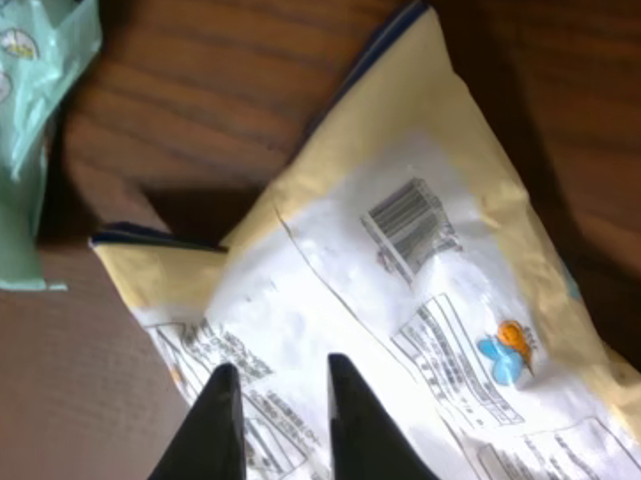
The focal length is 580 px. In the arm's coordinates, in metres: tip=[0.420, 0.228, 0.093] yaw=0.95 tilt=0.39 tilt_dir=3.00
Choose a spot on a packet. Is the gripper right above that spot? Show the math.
Packet: pixel (390, 268)
Spot straight below the gripper: (312, 301)
Gap right in the picture ≈ 0.021 m
Gap up in the picture ≈ 0.012 m
Picture right, in the arm's axes = (cos(yaw), sin(yaw)) = (cos(0.95), sin(0.95)) = (0.582, 0.813)
Picture up, in the arm's axes = (-sin(yaw), cos(yaw)) = (-0.813, 0.582)
Move = gap right * picture right + gap up * picture up = 0.021 * (0.582, 0.813) + 0.012 * (-0.813, 0.582) = (0.002, 0.024) m
New position = tip + move = (0.420, 0.228) + (0.002, 0.024) = (0.422, 0.252) m
Distance to move = sqrt(0.002^2 + 0.024^2) = 0.024 m
Lined up (within 0.02 m)? 0.024 >= 0.02, so no
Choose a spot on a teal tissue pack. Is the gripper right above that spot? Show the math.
Teal tissue pack: pixel (6, 32)
Spot straight below the gripper: (312, 301)
Gap right in the picture ≈ -0.086 m
Gap up in the picture ≈ 0.075 m
Picture right, in the arm's axes = (cos(yaw), sin(yaw)) = (cos(0.95), sin(0.95)) = (0.582, 0.813)
Picture up, in the arm's axes = (-sin(yaw), cos(yaw)) = (-0.813, 0.582)
Move = gap right * picture right + gap up * picture up = -0.086 * (0.582, 0.813) + 0.075 * (-0.813, 0.582) = (-0.111, -0.026) m
New position = tip + move = (0.420, 0.228) + (-0.111, -0.026) = (0.309, 0.202) m
Distance to move = sqrt((-0.111)^2 + (-0.026)^2) = 0.114 m
Lined up (within 0.02 m)? 0.114 >= 0.02, so no
